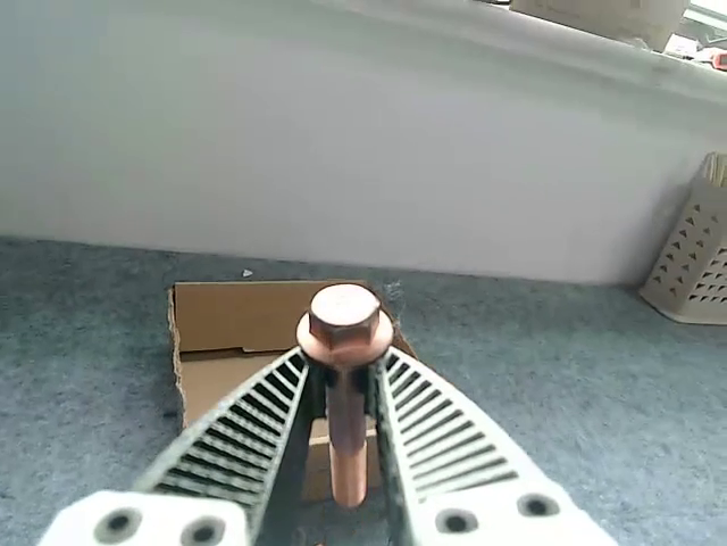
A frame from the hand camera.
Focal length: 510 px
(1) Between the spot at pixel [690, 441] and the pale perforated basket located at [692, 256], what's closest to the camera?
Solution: spot at pixel [690, 441]
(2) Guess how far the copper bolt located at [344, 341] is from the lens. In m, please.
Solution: 0.113
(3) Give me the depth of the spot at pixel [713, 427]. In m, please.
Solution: 0.447
